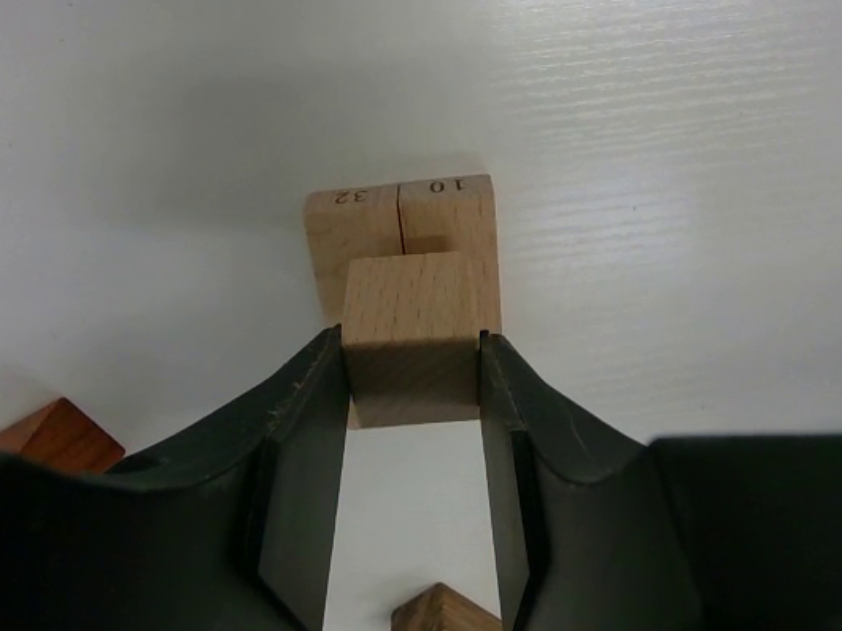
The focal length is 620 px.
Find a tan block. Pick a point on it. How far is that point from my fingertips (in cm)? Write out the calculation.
Where the fingertips would meet: at (412, 342), depth ≈ 14.9 cm
Tan block: at (412, 331), depth ≈ 13.7 cm
Ahead = object depth - fingertip depth = 13.7 - 14.9 = -1.2 cm
Right of the fingertips ≈ 0.0 cm
Down from the fingertips ≈ -0.4 cm
Total distance = √(ahead² + right² + down²) = √((-1.2)² + 0.0² + (-0.4)²) = 1.3 cm
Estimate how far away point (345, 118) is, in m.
0.161
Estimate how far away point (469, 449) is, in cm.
21.8
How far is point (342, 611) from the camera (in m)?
0.261
